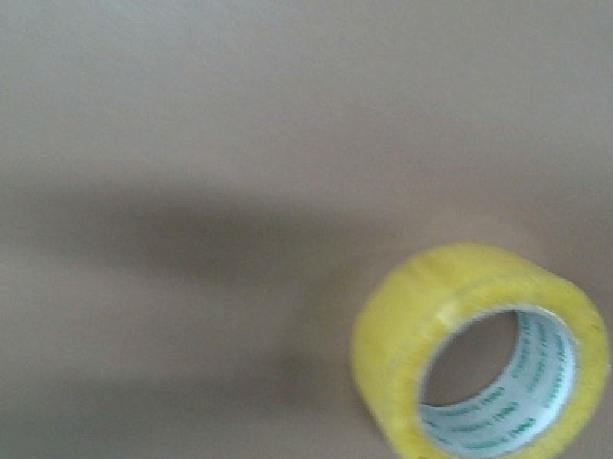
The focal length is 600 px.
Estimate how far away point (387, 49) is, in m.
0.255
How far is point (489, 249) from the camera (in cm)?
28.8
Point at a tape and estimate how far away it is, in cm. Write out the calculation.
Location: (486, 439)
Edges: (390, 274), (564, 447)
Apparent span = √((564 - 390)² + (447 - 274)²) = 245 px
Physical span ≈ 12.7 cm
Distance from the camera = focal length × physical span / apparent span = 600 × 12.7 / 245 = 31.1 cm
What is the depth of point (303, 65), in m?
0.251
